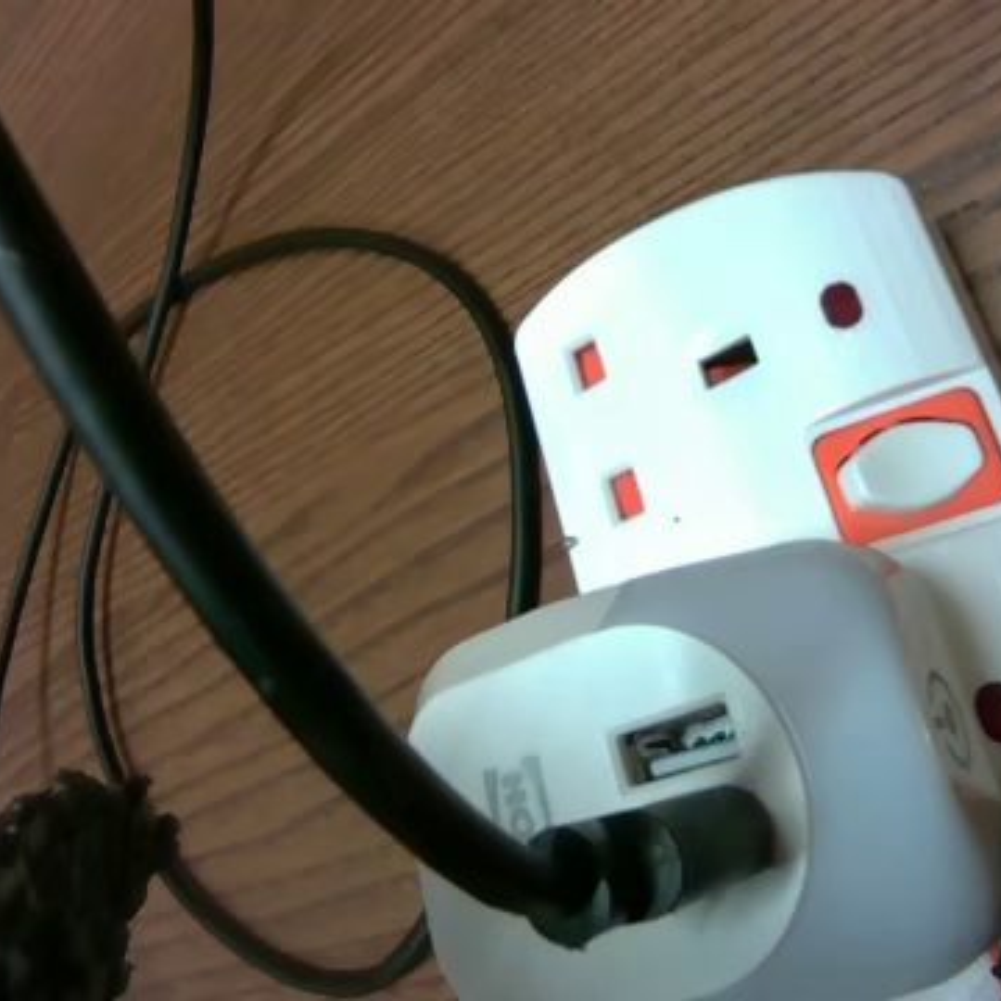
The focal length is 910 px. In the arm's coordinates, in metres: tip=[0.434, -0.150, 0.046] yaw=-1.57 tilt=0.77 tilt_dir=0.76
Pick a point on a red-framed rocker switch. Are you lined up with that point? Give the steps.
Red-framed rocker switch: pixel (913, 465)
Where the gripper would land if lowered vertically: (583, 827)
Offset right in the picture ≈ 0.026 m
Offset up in the picture ≈ 0.041 m
Picture right, in the arm's axes = (cos(yaw), sin(yaw)) = (cos(-1.57), sin(-1.57)) = (0.001, -1.000)
Picture up, in the arm's axes = (-sin(yaw), cos(yaw)) = (1.000, 0.001)
Move = offset right × picture right + offset up × picture up = 0.026 × (0.001, -1.000) + 0.041 × (1.000, 0.001) = (0.041, -0.026) m
Goal = tip + move = (0.434, -0.150) + (0.041, -0.026) = (0.475, -0.176) m
Distance to move = √(0.041² + (-0.026)²) = 0.049 m
Lined up (within 0.02 m)? 0.049 ≥ 0.02, so no
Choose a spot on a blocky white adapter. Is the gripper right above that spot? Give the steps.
Blocky white adapter: pixel (707, 752)
Where the gripper would land if lowered vertically: (583, 827)
Offset right in the picture ≈ 0.015 m
Offset up in the picture ≈ 0.009 m
Picture right, in the arm's axes = (cos(yaw), sin(yaw)) = (cos(-1.57), sin(-1.57)) = (0.001, -1.000)
Picture up, in the arm's axes = (-sin(yaw), cos(yaw)) = (1.000, 0.001)
Move = offset right × picture right + offset up × picture up = 0.015 × (0.001, -1.000) + 0.009 × (1.000, 0.001) = (0.009, -0.015) m
Goal = tip + move = (0.434, -0.150) + (0.009, -0.015) = (0.443, -0.165) m
Distance to move = √(0.009² + (-0.015)²) = 0.017 m
Lined up (within 0.02 m)? 0.017 < 0.02, so yes
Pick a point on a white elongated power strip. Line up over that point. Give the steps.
White elongated power strip: pixel (818, 307)
Where the gripper would land if lowered vertically: (583, 827)
Offset right in the picture ≈ 0.015 m
Offset up in the picture ≈ 0.063 m
Picture right, in the arm's axes = (cos(yaw), sin(yaw)) = (cos(-1.57), sin(-1.57)) = (0.001, -1.000)
Picture up, in the arm's axes = (-sin(yaw), cos(yaw)) = (1.000, 0.001)
Move = offset right × picture right + offset up × picture up = 0.015 × (0.001, -1.000) + 0.063 × (1.000, 0.001) = (0.063, -0.015) m
Goal = tip + move = (0.434, -0.150) + (0.063, -0.015) = (0.497, -0.165) m
Distance to move = √(0.063² + (-0.015)²) = 0.065 m
Lined up to begin with (within 0.02 m)? 0.065 ≥ 0.02, so no
